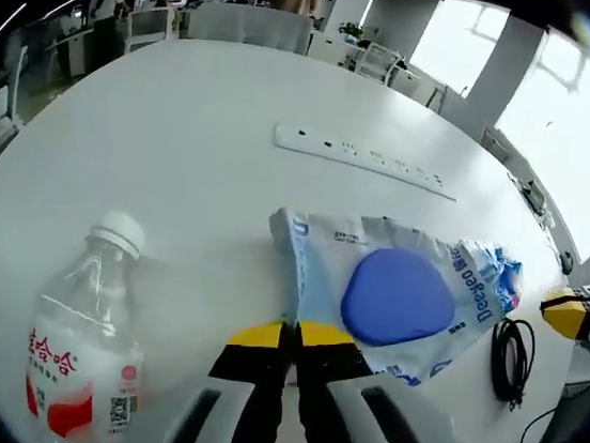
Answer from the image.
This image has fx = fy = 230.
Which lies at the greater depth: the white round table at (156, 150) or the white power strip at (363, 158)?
the white power strip
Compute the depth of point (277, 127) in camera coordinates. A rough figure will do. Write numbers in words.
twenty-five centimetres
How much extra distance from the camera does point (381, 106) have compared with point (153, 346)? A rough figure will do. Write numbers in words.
thirty-six centimetres
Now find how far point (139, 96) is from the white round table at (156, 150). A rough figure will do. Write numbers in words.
fifteen centimetres
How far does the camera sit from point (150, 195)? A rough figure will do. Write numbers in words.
fifteen centimetres
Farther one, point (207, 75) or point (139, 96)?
point (207, 75)
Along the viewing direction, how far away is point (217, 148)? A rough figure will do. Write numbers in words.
twenty centimetres
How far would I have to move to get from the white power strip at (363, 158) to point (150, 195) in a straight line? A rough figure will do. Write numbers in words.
twenty-four centimetres
